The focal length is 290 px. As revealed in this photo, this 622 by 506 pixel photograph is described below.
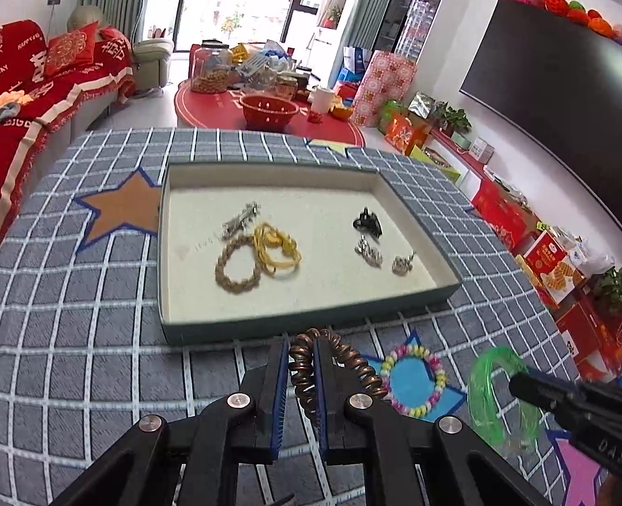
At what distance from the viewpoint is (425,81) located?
2264mm

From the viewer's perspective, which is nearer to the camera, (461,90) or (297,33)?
(461,90)

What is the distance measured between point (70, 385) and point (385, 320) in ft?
0.89

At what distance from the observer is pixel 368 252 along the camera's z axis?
1.007 ft

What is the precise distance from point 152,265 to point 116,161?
216 mm

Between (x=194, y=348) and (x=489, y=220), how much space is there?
1.77 metres

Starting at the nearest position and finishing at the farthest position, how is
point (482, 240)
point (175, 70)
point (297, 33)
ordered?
1. point (482, 240)
2. point (175, 70)
3. point (297, 33)

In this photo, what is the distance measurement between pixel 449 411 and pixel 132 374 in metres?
0.26

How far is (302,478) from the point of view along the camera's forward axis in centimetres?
14.4

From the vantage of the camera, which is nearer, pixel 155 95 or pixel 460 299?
pixel 460 299

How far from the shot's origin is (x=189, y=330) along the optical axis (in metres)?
0.17

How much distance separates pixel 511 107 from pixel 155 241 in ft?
7.41

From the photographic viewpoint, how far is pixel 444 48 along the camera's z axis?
6.566 ft

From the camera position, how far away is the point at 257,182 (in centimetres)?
34.5

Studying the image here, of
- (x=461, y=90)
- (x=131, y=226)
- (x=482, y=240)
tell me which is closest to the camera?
(x=131, y=226)

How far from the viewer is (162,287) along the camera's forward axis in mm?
190

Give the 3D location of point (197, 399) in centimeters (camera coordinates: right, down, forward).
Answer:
(-7.5, 9.7, 16.4)

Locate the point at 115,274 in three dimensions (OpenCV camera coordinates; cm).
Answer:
(-17.1, 1.6, 21.0)

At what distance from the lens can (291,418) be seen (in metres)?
0.17

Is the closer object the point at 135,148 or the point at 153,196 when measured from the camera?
the point at 153,196

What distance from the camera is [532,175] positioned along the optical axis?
5.013 feet

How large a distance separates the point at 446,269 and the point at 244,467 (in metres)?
0.28

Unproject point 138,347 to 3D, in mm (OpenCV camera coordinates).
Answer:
(-126, 67, 176)
